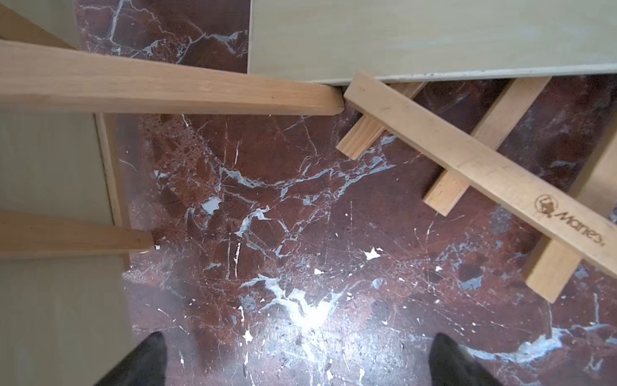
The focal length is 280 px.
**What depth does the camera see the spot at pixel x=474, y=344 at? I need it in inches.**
9.2in

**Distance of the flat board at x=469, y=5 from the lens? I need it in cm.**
18.8cm

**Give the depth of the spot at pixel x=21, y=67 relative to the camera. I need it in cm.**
8.6cm

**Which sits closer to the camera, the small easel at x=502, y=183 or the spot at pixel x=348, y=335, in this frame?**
The small easel at x=502, y=183

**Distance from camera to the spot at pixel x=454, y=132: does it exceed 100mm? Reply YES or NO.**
YES

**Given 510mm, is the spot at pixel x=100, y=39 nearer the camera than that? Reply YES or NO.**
YES

